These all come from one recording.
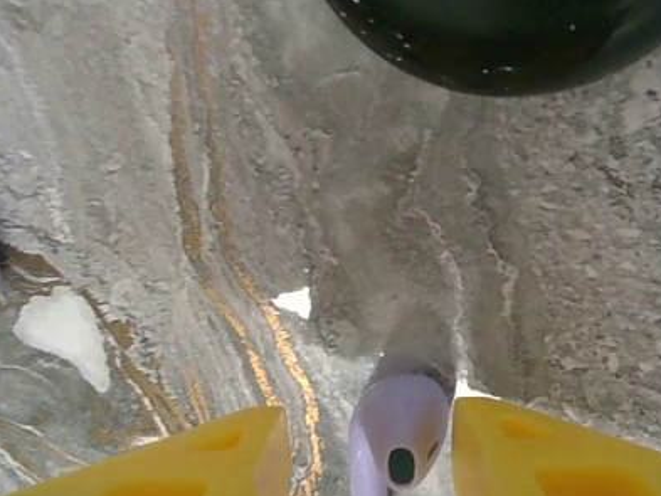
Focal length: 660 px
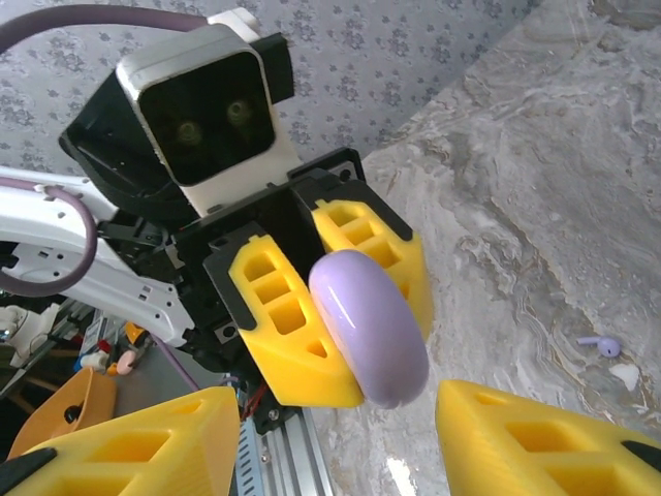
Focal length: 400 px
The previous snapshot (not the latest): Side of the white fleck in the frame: left.
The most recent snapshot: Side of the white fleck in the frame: right.
